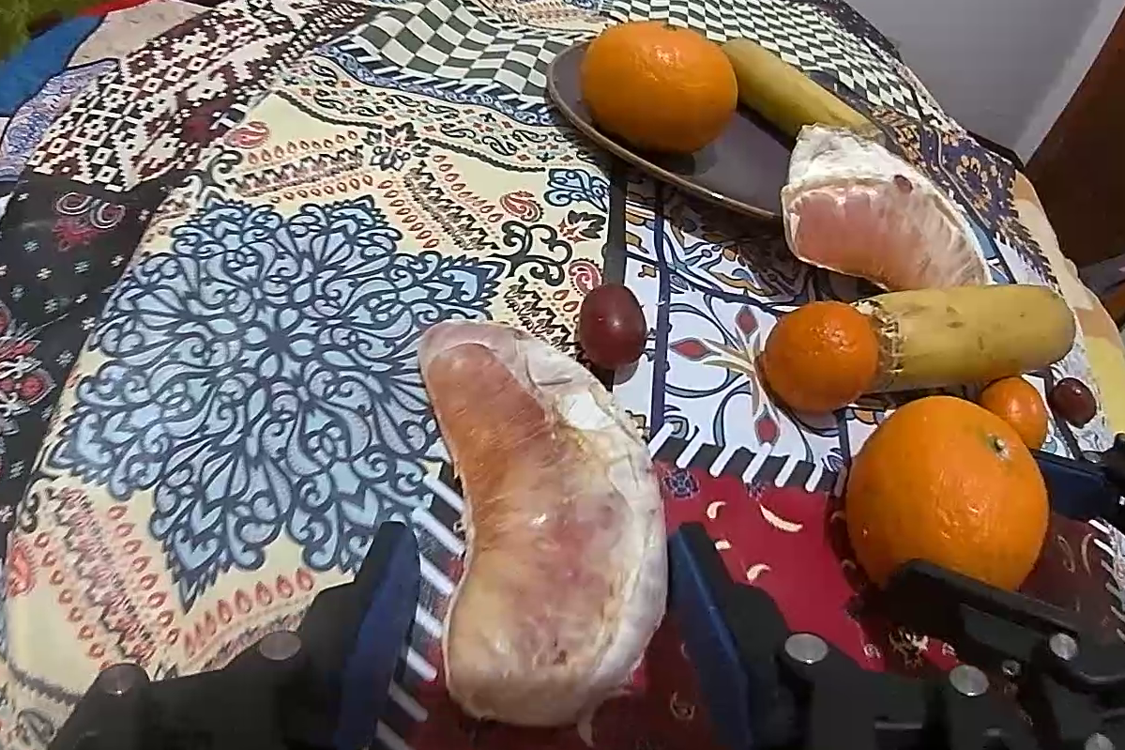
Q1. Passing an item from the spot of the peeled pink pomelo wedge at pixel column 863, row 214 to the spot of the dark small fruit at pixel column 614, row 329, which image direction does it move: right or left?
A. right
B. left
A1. B

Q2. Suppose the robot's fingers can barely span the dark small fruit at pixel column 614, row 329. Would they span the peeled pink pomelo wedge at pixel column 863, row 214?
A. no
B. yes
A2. A

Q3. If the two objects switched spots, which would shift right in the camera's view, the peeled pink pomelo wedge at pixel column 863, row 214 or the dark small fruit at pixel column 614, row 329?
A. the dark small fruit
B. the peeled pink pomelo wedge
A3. A

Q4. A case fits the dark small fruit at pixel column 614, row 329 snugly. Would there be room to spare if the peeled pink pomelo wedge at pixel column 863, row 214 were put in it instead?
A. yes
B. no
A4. B

